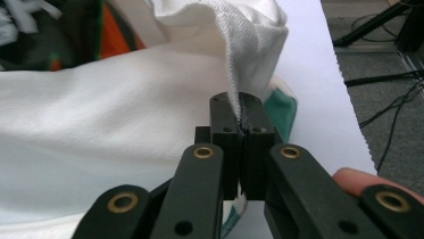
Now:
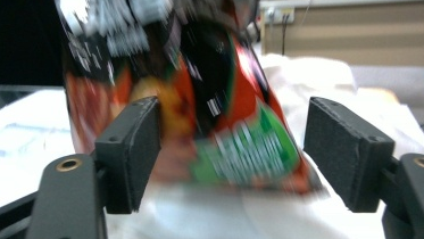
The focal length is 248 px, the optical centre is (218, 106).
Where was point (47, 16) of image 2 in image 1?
out of view
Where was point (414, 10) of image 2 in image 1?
out of view
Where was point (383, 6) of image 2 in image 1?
out of view
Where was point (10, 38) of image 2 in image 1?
out of view
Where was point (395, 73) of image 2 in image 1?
out of view
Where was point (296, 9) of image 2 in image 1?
out of view
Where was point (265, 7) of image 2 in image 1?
out of view
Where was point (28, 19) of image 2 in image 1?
out of view
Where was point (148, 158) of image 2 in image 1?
on the gripper
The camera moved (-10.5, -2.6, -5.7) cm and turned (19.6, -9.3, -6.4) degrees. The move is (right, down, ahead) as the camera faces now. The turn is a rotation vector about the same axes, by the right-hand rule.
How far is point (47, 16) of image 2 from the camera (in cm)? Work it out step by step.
Match in image 1: out of view, so can't triangulate
Estimated depth: about 131.4 cm
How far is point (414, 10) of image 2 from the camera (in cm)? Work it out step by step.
Match in image 1: out of view, so can't triangulate
Estimated depth: about 124.5 cm
